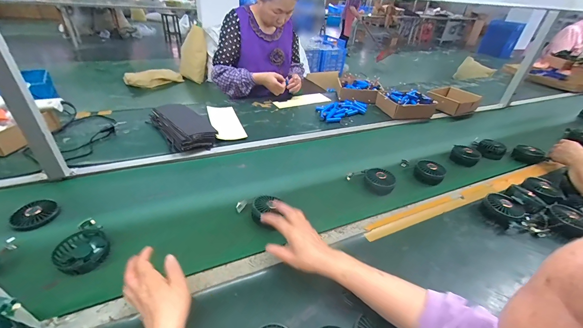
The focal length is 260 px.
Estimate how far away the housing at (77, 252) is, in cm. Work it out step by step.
Edges: (51, 253), (108, 253)
Real size ≈ 11.5 cm
Size in the image = 108 - 51 = 57 px
Distance = focal length × real size / size in the image = 260 × 11.5 / 57 = 52.5 cm
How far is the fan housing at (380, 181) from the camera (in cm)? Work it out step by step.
Edges: (364, 181), (396, 181)
Real size ≈ 9.4 cm
Size in the image = 396 - 364 = 32 px
Distance = focal length × real size / size in the image = 260 × 9.4 / 32 = 76.4 cm
